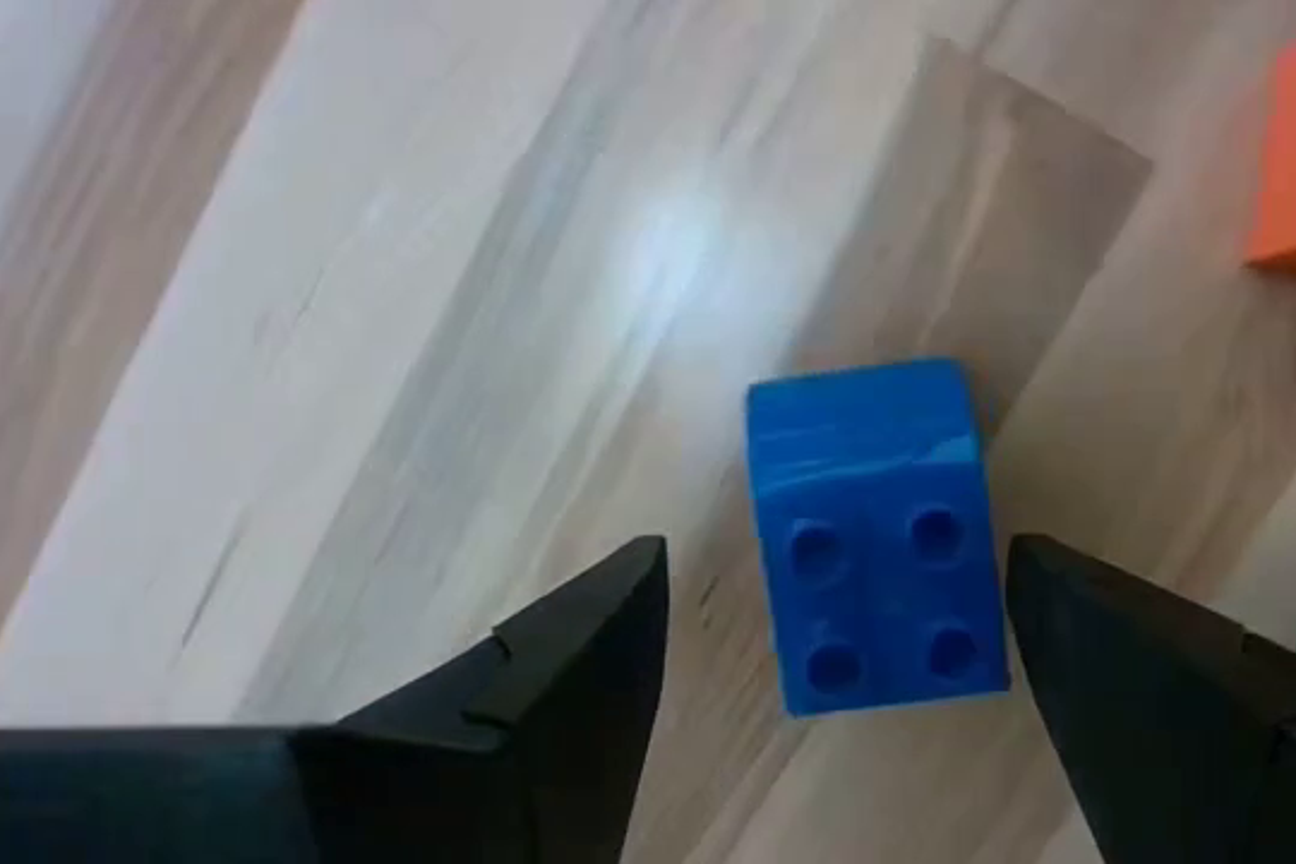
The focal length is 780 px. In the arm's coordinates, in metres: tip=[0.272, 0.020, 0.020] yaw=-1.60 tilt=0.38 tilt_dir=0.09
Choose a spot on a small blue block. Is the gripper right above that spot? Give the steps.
Small blue block: at (862, 433)
Where the gripper would land: (837, 574)
Error right in the image ≈ 0.003 m
Error up in the image ≈ 0.020 m
Image right, in the arm's axes = (cos(yaw), sin(yaw)) = (cos(-1.60), sin(-1.60)) = (-0.029, -1.000)
Image up, in the arm's axes = (-sin(yaw), cos(yaw)) = (1.000, -0.029)
Move = error right × image right + error up × image up = 0.003 × (-0.029, -1.000) + 0.020 × (1.000, -0.029) = (0.020, -0.004) m
Target = tip + move = (0.272, 0.020) + (0.020, -0.004) = (0.292, 0.016) m
Distance to move = √(0.020² + (-0.004)²) = 0.02040 m
Lined up (within 0.02 m)? 0.02040 ≥ 0.02, so no
